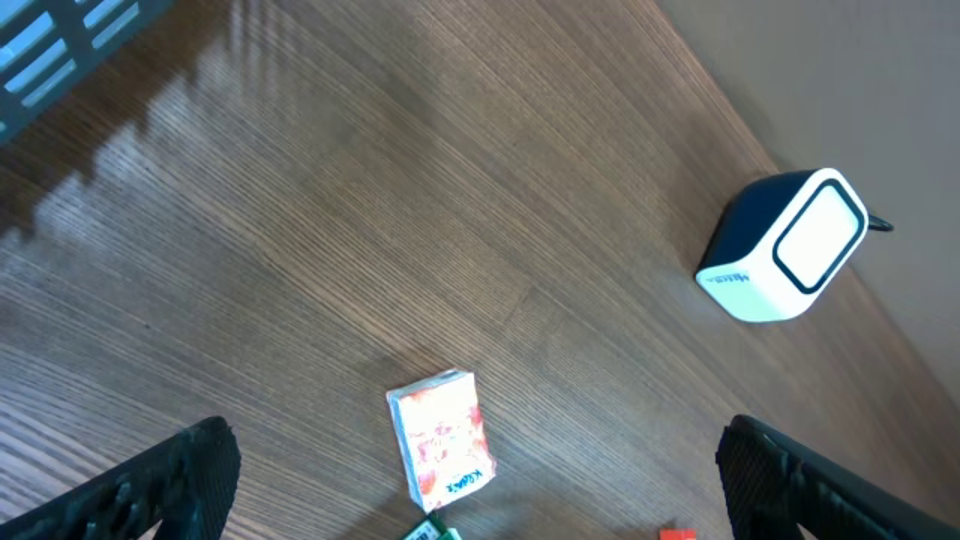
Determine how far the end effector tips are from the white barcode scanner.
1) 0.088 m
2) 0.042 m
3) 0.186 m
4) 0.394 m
4)
